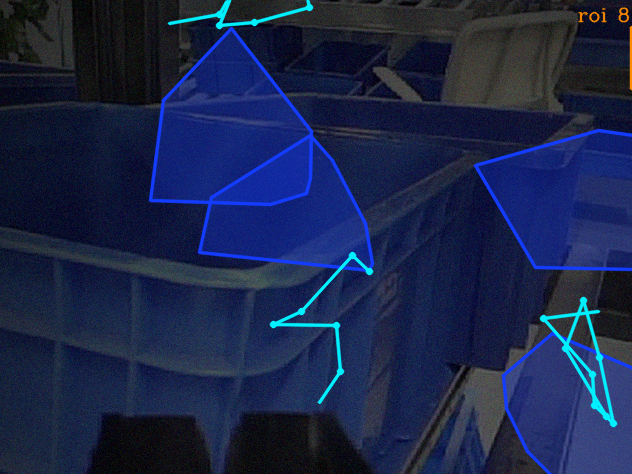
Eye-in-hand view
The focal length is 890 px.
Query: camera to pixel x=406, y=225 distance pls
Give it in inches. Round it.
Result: It's 17 inches away.
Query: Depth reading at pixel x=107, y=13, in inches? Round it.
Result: It's roughly 36 inches from the lens.
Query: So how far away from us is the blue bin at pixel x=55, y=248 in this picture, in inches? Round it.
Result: Looks like 10 inches.
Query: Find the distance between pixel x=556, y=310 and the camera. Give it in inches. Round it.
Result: The depth is 32 inches.
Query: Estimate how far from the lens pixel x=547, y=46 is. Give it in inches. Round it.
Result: About 92 inches from the camera.
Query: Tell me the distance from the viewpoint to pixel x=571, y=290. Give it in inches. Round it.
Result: About 35 inches.
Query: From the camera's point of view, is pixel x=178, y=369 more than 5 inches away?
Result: Yes.
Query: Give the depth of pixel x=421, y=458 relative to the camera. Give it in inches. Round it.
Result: It's roughly 21 inches from the lens.
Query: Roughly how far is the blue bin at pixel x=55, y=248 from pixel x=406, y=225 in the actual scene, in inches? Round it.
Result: My estimate is 8 inches.
